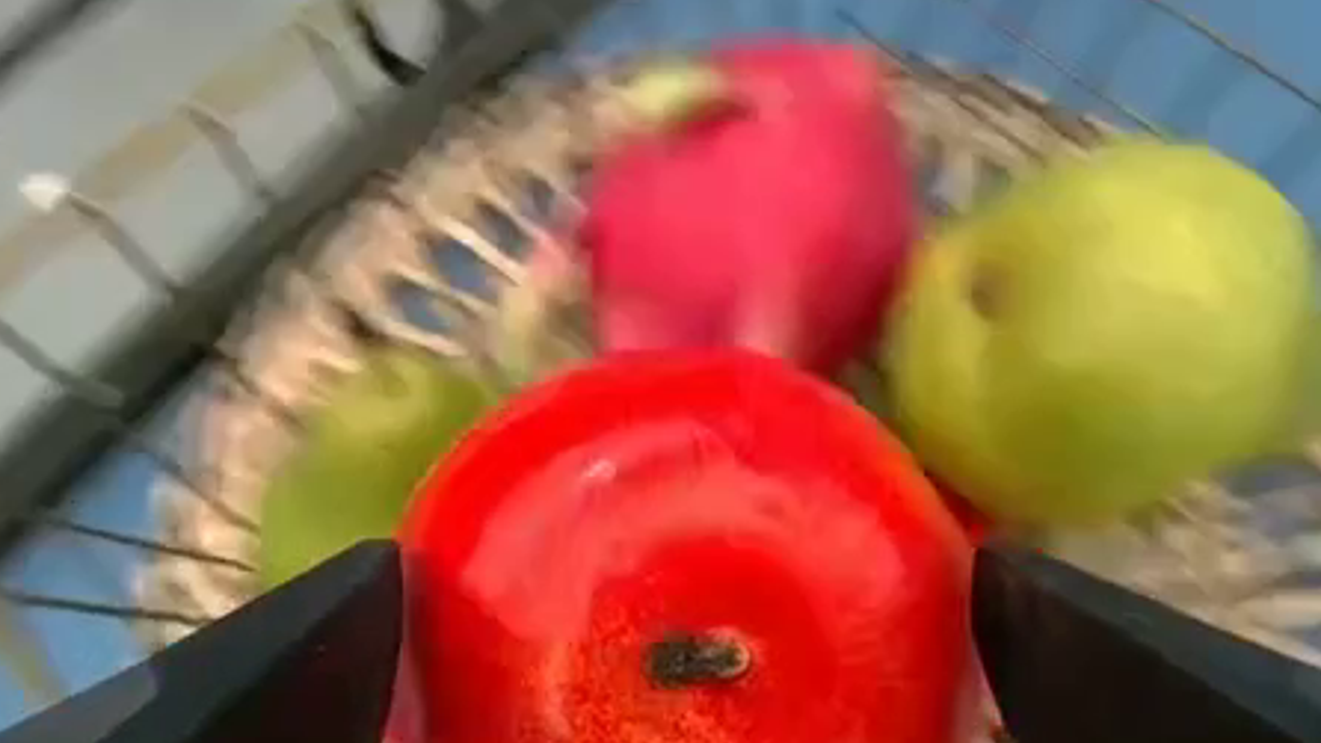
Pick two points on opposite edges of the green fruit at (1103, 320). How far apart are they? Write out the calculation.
True size ~ 6.3 cm
Opposite edges: (1043, 169), (1172, 491)
Size in the image = sqrt((1172 - 1043)**2 + (491 - 169)**2) = 347 px
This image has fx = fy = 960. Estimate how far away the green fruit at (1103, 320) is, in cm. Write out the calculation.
Distance = focal length * true size / size in the image = 960 * 6.3 / 347 = 17.4 cm
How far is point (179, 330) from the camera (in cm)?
28.6
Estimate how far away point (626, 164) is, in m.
0.24
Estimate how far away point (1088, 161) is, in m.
0.17
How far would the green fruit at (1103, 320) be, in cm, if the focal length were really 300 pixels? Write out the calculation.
Distance = focal length * true size / size in the image = 300 * 6.3 / 347 = 5.4 cm
